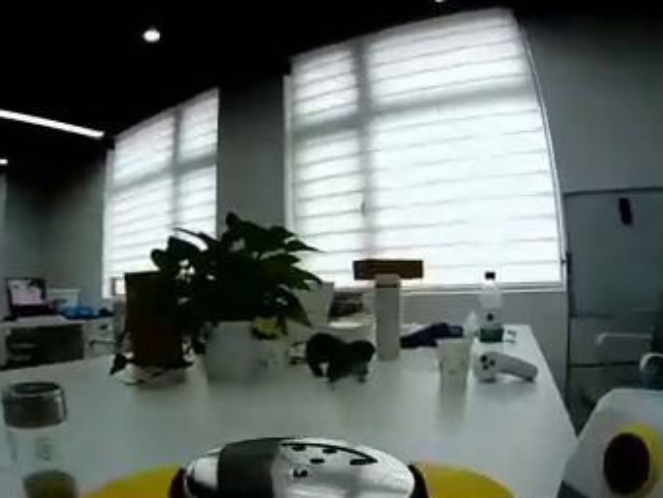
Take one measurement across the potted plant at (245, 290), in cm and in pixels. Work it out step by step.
Actual size ≈ 29.4 cm
Opposite edges: (176, 317), (301, 270)
Size in pixels = sqrt((301 - 176)^2 + (317 - 270)^2) = 134 px
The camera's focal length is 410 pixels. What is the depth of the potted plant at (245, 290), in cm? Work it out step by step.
Distance = focal length * actual size / size in pixels = 410 * 29.4 / 134 = 90.0 cm
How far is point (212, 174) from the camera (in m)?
3.130
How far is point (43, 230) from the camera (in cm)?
451.4
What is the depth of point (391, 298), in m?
1.043
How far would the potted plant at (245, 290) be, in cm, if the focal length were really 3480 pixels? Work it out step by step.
Distance = focal length * actual size / size in pixels = 3480 * 29.4 / 134 = 763.5 cm
